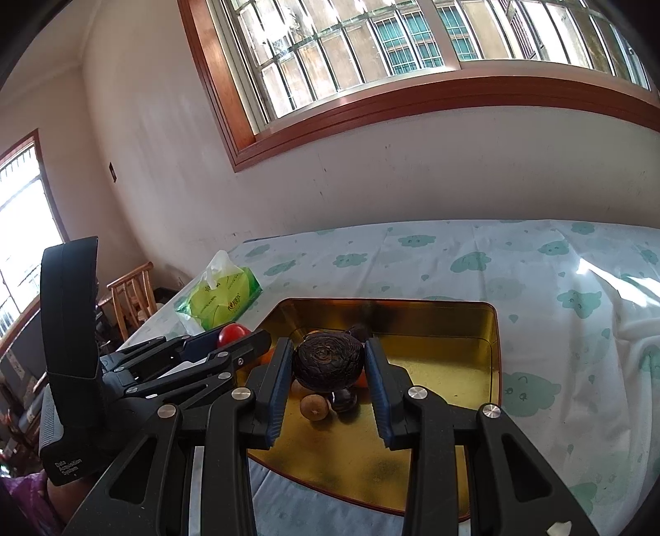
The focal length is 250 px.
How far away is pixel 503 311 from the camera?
0.764 ft

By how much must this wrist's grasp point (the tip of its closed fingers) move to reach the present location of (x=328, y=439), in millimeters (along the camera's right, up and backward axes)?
(-2, -99, -57)

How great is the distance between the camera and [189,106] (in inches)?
29.12

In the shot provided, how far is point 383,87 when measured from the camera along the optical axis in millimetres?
499

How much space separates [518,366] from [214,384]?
23.9 centimetres

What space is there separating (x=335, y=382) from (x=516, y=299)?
0.254m

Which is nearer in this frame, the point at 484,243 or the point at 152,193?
the point at 484,243

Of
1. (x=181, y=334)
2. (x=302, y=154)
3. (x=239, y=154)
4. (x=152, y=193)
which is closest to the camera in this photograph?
(x=181, y=334)

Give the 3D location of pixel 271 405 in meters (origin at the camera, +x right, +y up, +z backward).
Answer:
(-0.018, -0.040, -0.072)

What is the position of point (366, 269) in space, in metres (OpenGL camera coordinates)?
(0.059, 0.016, -0.398)

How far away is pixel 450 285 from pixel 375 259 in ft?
0.481

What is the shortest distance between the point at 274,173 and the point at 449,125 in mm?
544

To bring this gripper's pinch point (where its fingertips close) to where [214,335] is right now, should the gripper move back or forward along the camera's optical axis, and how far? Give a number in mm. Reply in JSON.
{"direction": "forward", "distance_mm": 52}

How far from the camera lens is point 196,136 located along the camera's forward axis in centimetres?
82.1

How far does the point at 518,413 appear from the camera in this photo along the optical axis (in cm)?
13.9

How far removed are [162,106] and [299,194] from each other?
0.914 m

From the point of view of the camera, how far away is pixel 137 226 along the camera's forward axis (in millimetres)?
1850

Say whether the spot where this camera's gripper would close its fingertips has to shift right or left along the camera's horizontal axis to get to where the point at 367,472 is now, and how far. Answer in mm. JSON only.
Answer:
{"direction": "right", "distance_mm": 28}

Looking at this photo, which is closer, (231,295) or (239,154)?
(231,295)

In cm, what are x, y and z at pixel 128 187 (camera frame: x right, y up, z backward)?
(-169.2, 78.3, -153.4)

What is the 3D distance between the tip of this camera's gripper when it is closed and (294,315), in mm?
185

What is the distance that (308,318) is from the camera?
1.002 ft

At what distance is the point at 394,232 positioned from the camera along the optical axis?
47.9cm

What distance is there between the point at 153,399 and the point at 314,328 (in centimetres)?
23.2

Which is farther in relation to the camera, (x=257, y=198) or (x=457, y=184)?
(x=257, y=198)

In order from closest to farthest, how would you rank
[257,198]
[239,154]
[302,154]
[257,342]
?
[257,342] < [302,154] < [239,154] < [257,198]

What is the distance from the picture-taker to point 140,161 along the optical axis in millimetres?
1181
